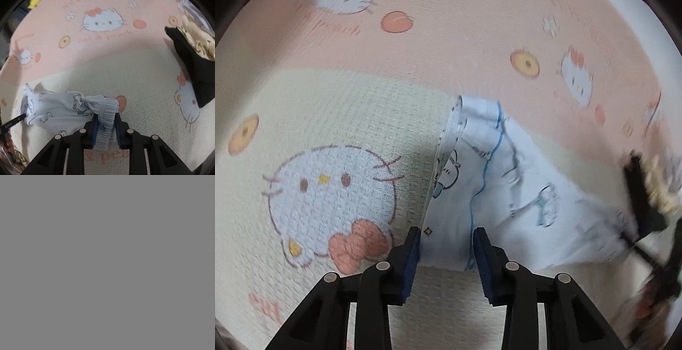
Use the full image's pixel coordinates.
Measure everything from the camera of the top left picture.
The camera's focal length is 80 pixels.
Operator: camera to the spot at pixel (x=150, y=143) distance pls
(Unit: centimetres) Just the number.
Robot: 6.3
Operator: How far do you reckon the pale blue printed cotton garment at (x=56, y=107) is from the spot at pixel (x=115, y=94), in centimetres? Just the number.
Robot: 13.0
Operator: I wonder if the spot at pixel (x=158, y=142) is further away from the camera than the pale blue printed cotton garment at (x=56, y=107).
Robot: No
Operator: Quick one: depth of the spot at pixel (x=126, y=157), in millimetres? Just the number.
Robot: 116
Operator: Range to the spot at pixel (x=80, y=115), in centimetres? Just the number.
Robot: 13.5
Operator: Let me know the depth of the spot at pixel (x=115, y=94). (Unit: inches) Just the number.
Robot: 6.9
